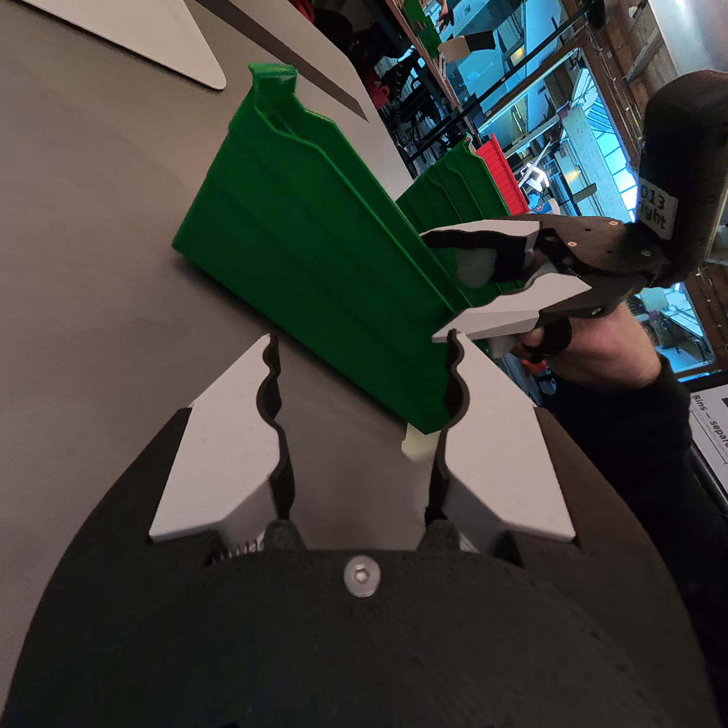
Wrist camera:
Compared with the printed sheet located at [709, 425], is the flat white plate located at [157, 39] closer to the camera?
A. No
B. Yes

B. Yes

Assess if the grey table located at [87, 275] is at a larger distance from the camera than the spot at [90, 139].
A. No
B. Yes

A. No

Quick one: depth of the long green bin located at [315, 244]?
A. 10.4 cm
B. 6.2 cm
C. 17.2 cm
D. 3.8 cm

C. 17.2 cm

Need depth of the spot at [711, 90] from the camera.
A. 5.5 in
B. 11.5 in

A. 5.5 in

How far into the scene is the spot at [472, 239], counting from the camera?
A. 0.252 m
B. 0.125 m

A. 0.252 m

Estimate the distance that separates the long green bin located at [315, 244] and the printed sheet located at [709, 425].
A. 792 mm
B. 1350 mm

A. 792 mm

